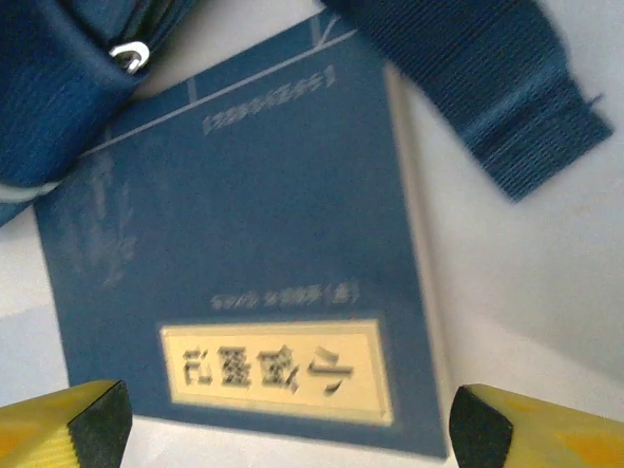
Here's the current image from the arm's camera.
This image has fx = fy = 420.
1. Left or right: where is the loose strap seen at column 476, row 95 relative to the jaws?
From what I can see, right.
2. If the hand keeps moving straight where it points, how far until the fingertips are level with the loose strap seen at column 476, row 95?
Estimated 3.4 cm.
